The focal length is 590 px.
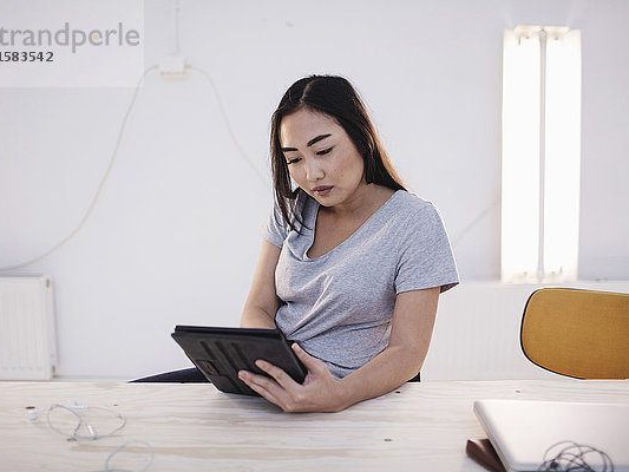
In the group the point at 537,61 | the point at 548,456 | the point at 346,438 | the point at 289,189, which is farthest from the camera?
the point at 537,61

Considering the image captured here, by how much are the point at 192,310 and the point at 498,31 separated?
6.07 ft

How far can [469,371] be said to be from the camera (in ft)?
8.46

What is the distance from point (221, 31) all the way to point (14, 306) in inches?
59.1

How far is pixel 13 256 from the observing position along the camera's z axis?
2.70m

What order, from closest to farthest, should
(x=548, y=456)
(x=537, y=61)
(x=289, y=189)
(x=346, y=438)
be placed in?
(x=548, y=456) < (x=346, y=438) < (x=289, y=189) < (x=537, y=61)

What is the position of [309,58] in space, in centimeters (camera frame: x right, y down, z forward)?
(-2, -78, 261)

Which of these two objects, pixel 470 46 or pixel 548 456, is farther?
pixel 470 46

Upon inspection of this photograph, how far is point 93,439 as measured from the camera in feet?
2.86

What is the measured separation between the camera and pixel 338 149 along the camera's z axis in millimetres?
1233

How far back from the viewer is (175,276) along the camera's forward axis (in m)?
2.70

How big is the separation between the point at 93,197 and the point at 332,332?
5.81 ft

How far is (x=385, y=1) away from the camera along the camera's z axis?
2.58 meters

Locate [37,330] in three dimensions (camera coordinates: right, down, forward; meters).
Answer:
(-1.22, 0.42, 2.60)

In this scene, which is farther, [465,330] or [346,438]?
[465,330]

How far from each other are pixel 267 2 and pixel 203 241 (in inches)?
42.9

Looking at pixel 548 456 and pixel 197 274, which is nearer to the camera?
pixel 548 456

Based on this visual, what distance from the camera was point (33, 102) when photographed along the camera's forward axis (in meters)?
2.63

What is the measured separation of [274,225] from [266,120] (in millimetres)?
1300

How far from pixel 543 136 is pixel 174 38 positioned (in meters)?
1.64

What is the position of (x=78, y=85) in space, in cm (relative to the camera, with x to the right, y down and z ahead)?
(-104, -66, 262)

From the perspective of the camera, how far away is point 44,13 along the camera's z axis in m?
2.58

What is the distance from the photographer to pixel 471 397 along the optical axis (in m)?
1.04
